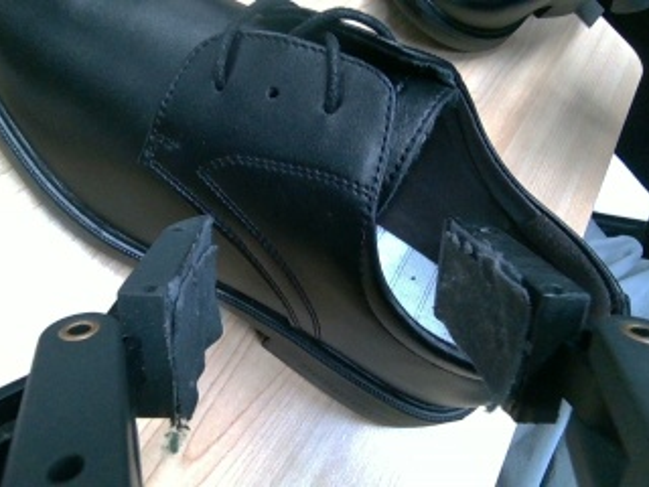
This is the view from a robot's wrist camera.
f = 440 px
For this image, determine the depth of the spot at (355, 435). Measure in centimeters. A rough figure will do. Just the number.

19

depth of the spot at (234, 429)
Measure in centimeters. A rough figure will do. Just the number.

17

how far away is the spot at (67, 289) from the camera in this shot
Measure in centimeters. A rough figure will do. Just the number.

16

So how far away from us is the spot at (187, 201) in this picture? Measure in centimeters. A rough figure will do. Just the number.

13

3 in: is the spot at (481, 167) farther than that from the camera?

yes

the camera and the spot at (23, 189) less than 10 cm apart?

no

